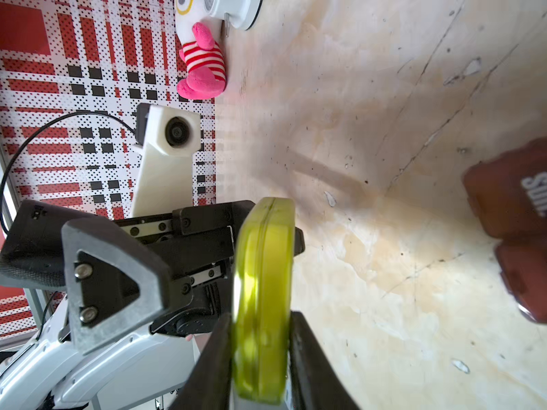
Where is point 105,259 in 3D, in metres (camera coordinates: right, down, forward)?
(-0.080, 0.024, 0.104)

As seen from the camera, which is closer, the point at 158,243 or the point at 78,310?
the point at 78,310

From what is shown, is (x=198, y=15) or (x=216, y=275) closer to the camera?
(x=216, y=275)

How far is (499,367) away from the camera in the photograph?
0.118 m

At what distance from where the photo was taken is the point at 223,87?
1.399 feet

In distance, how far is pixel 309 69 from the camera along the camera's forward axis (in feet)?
0.707

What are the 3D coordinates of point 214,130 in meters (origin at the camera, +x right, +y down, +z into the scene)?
(-0.156, -0.182, 0.587)

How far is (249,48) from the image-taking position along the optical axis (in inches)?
12.75

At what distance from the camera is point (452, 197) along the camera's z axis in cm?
12.7

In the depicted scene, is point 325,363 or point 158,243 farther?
point 158,243

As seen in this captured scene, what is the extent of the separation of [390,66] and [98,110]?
1.810 ft

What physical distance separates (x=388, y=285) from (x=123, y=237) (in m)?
0.168

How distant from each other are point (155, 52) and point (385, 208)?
1.819 feet

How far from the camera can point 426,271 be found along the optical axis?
143 mm

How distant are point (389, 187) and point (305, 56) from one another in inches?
5.64

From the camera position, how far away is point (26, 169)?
42.9 centimetres

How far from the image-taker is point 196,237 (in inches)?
7.32

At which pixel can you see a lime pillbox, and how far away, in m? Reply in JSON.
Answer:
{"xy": [264, 284], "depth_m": 0.077}
